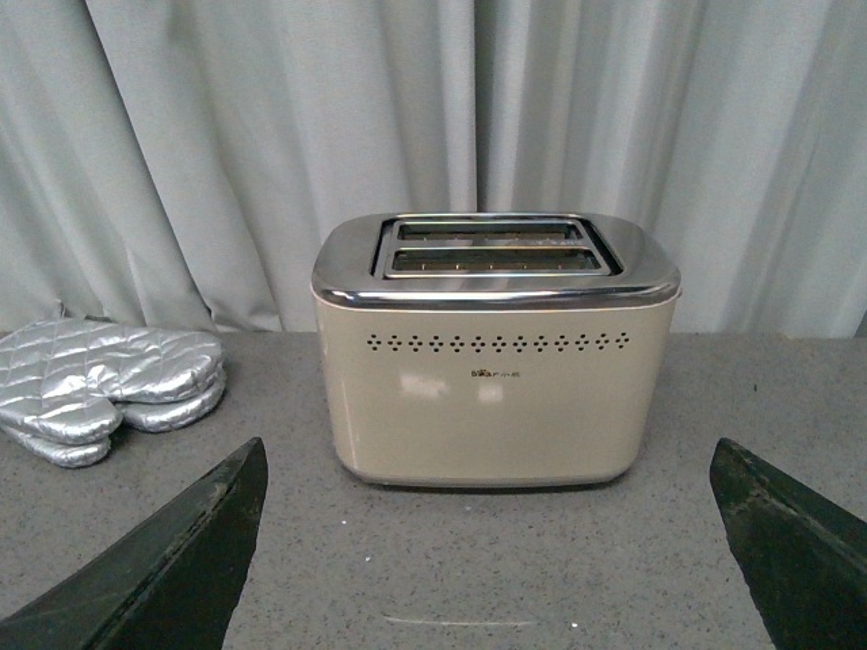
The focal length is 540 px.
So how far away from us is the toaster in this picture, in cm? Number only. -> 34.2
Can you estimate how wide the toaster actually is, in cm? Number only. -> 23.0
